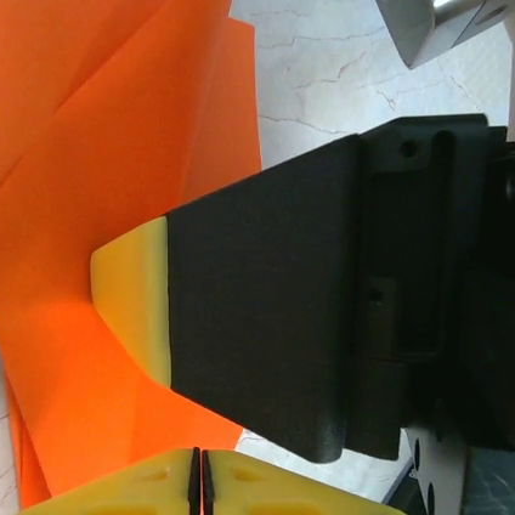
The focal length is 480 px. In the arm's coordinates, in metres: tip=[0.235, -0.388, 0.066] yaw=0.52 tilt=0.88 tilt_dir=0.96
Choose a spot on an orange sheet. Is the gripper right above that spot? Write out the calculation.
Orange sheet: at (113, 106)
Spot straight below the gripper: (68, 414)
Offset right in the image ≈ 0.016 m
Offset up in the image ≈ 0.080 m
Image right, in the arm's axes = (cos(yaw), sin(yaw)) = (cos(0.52), sin(0.52)) = (0.868, 0.497)
Image up, in the arm's axes = (-sin(yaw), cos(yaw)) = (-0.497, 0.868)
Move = offset right · image right + offset up · image up = 0.016 · (0.868, 0.497) + 0.080 · (-0.497, 0.868) = (-0.026, 0.077) m
New position = tip + move = (0.235, -0.388) + (-0.026, 0.077) = (0.209, -0.311) m
Distance to move = √((-0.026)² + 0.077²) = 0.081 m
Lined up (within 0.02 m)? 0.081 ≥ 0.02, so no
